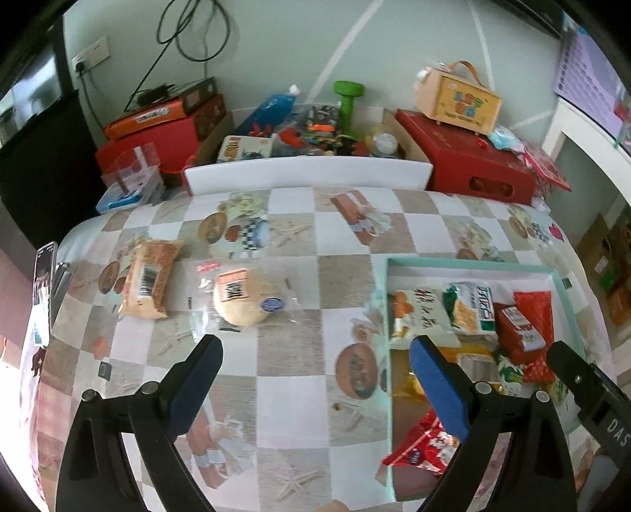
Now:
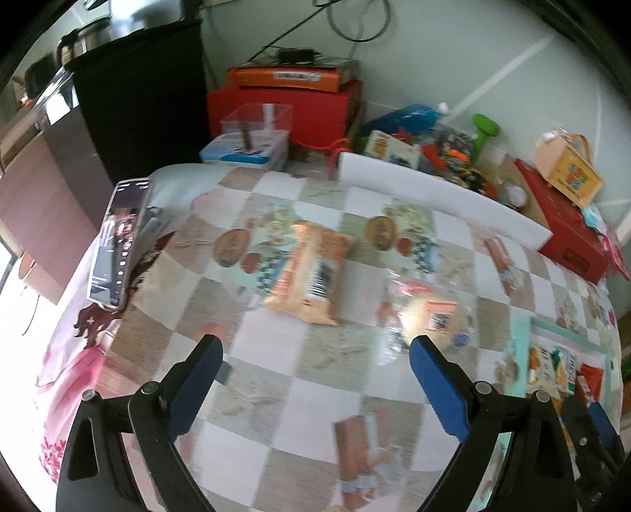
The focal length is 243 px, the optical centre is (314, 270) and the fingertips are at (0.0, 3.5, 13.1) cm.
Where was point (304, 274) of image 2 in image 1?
[135, 282]
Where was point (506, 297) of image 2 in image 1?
[363, 247]
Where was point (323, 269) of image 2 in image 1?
[146, 274]
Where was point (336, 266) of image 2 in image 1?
[159, 268]
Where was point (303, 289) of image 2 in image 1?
[136, 293]
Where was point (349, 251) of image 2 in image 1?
[181, 253]
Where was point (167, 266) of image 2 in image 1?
[72, 304]
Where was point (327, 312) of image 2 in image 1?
[154, 307]
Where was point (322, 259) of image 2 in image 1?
[146, 266]
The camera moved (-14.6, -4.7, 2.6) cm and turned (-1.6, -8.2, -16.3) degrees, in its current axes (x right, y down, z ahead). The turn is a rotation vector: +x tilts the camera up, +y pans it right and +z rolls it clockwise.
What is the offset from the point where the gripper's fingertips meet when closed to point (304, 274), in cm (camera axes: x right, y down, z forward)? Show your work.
Match in image 1: (135, 282)
Lens distortion: too large to triangulate
Depth by eye: about 20.5 cm
Right of the camera = (x - centre x) * depth / focal length = (304 - 314) * 20.5 / 243 = -0.8 cm
Down from the camera = (y - centre y) * depth / focal length = (274 - 270) * 20.5 / 243 = 0.3 cm
From the fingertips = (right, down, depth) - fingertips = (-0.8, 0.3, 20.5) - (0.0, 3.5, 13.1) = (-0.8, -3.2, 7.4) cm
Is that point where the fingertips would close? no
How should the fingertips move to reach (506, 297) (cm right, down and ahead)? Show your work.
Match in image 1: (363, 247)
Lens distortion: too large to triangulate
Depth by eye: about 23.9 cm
Right of the camera: about 24.6 cm
Down from the camera: about 3.5 cm
From the fingertips = (right, down, depth) - fingertips = (24.6, 3.5, 23.9) - (0.0, 3.5, 13.1) = (24.6, 0.0, 10.8) cm
Is that point where the fingertips would close? no
